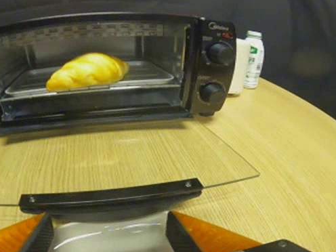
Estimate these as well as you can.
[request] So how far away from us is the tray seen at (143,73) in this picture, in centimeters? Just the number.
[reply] 34.5
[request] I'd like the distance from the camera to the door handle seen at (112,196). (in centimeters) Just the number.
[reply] 14.7
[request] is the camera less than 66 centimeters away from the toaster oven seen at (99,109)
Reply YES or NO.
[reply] YES
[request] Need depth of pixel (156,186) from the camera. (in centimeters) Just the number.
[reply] 16.0
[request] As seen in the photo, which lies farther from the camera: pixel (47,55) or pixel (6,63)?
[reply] pixel (47,55)
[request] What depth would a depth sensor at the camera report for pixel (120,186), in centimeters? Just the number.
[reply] 21.3
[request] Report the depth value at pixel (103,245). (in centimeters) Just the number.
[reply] 14.2
